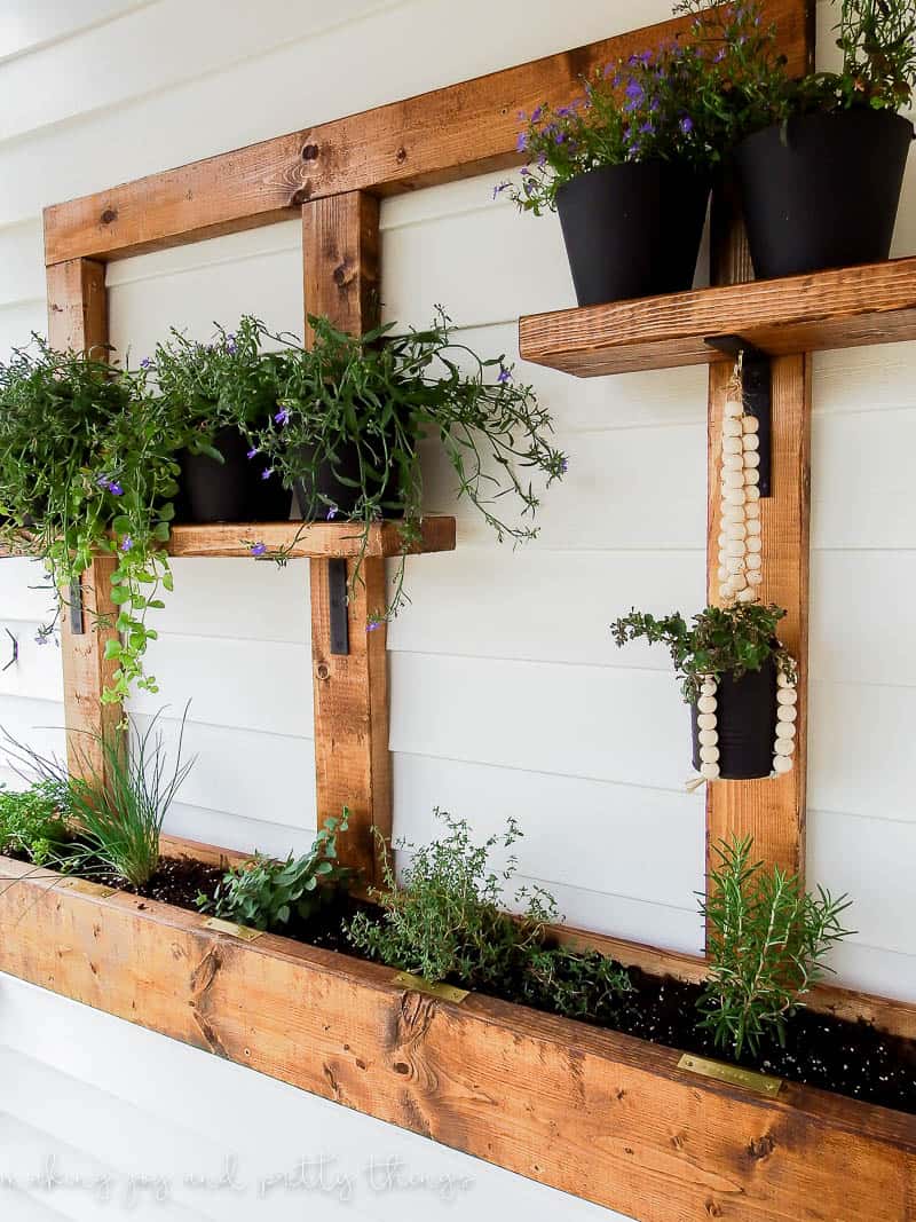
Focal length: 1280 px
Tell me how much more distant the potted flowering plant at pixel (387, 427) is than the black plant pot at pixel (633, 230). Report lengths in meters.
0.2 meters
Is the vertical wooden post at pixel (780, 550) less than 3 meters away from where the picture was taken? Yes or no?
yes
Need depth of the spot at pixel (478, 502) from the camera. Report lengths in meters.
1.3 meters
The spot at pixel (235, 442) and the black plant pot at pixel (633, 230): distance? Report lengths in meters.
0.5 meters
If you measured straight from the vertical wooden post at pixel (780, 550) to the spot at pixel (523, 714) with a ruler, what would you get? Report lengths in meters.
0.3 meters
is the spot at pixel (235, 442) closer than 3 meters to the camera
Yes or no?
yes
